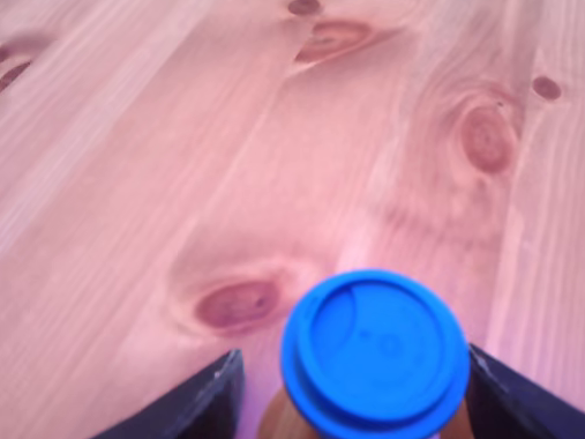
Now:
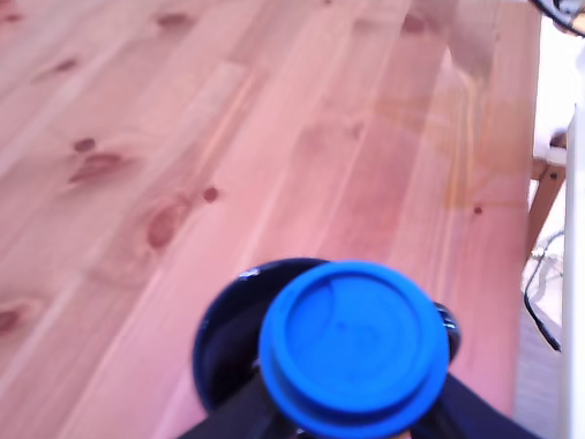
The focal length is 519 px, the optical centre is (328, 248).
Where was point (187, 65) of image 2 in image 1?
out of view
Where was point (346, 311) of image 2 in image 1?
moved
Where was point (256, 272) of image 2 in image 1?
out of view
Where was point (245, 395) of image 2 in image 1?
on the gripper
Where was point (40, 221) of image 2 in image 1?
[268, 120]
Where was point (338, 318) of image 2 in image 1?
moved
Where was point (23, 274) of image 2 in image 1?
[264, 211]
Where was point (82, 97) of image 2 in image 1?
out of view
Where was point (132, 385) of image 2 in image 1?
out of view
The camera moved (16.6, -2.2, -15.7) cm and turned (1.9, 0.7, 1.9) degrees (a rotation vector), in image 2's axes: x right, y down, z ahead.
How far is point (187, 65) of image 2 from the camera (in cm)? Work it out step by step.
Match in image 1: out of view, so can't triangulate
Estimated depth ≈ 45.4 cm
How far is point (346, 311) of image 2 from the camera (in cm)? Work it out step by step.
Match in image 1: it moved, so can't triangulate
Estimated depth ≈ 10.1 cm
